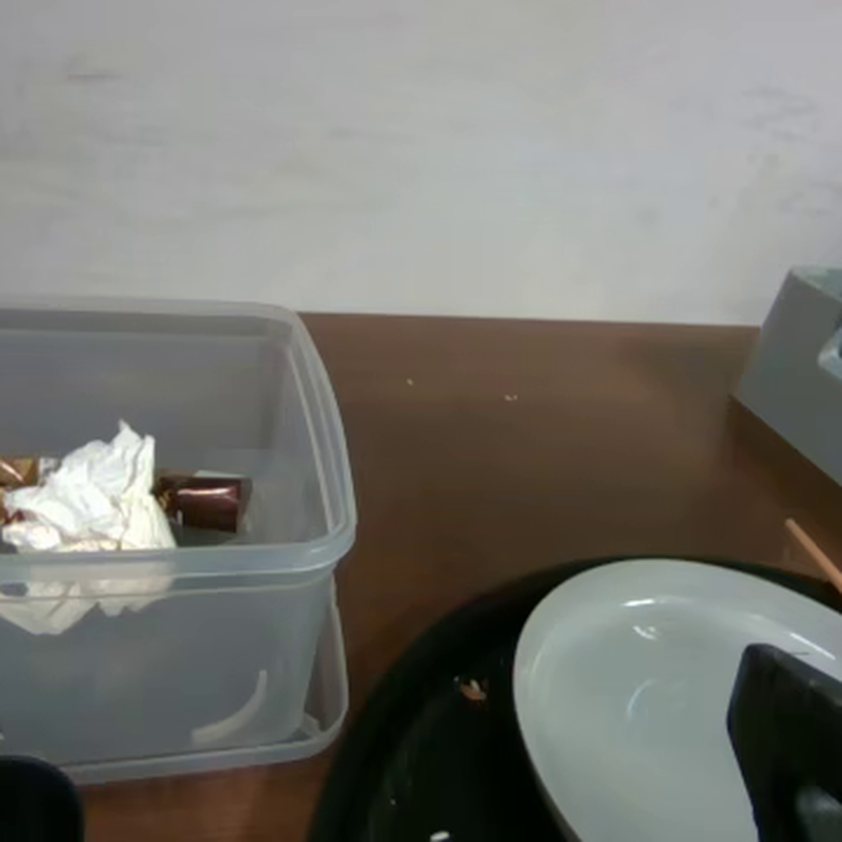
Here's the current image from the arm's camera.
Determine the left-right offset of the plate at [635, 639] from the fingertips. 11.9 cm to the right
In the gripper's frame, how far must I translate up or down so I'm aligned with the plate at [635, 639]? 16.4 cm down
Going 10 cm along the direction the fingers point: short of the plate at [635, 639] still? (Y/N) Y
